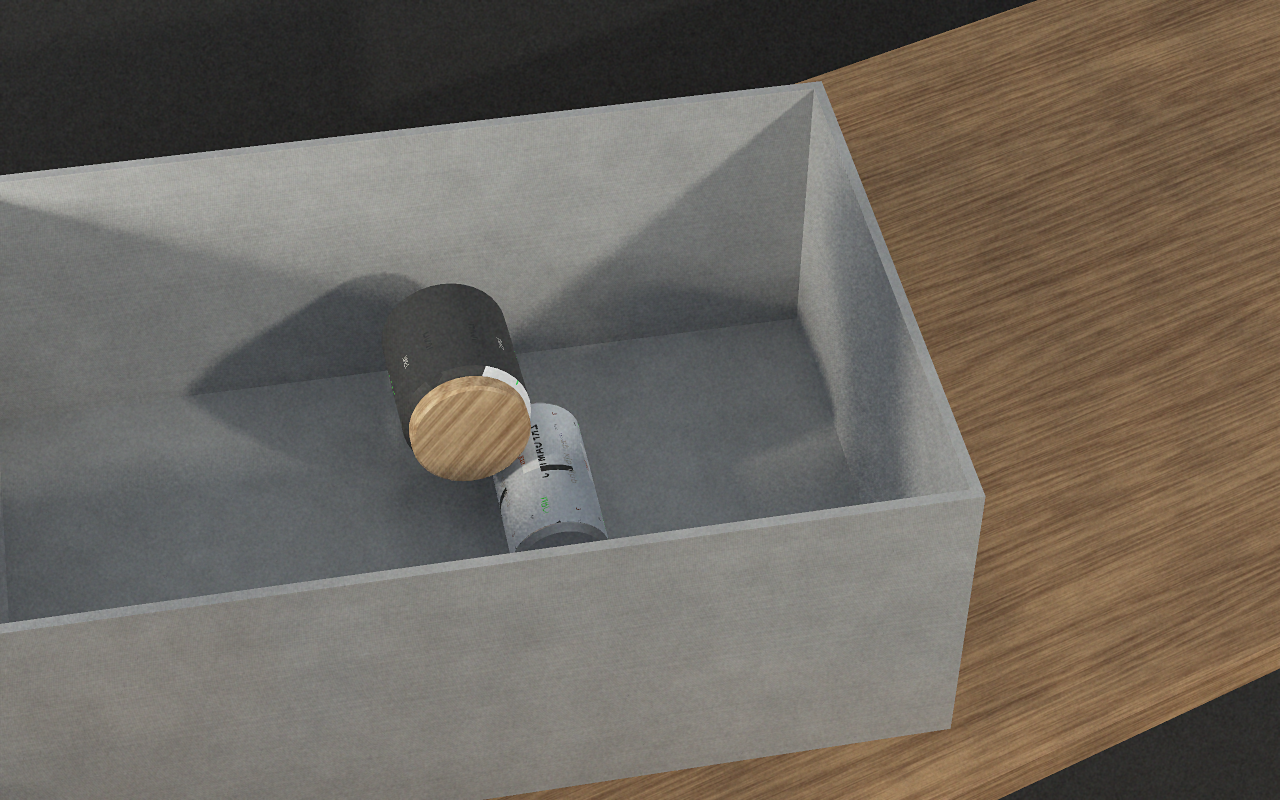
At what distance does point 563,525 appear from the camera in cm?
183.6

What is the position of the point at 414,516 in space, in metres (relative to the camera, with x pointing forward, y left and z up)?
(1.928, 0.156, -0.081)

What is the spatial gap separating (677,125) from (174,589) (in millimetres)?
466

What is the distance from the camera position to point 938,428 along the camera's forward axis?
1.711 m

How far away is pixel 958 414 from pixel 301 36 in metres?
0.732

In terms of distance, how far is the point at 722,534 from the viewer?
5.344 ft

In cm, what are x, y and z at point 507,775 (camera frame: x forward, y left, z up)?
(174.9, 8.3, -23.5)

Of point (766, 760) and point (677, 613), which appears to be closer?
point (677, 613)

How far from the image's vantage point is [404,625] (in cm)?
162.9

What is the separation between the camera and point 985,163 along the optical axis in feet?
7.253

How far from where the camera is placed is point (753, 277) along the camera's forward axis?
2.038m

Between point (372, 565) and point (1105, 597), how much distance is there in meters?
0.498

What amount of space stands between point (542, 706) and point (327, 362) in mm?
408

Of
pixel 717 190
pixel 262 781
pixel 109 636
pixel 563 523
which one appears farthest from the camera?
pixel 717 190

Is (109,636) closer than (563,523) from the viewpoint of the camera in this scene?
Yes

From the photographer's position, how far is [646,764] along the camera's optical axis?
5.805ft

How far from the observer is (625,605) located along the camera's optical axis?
5.434ft
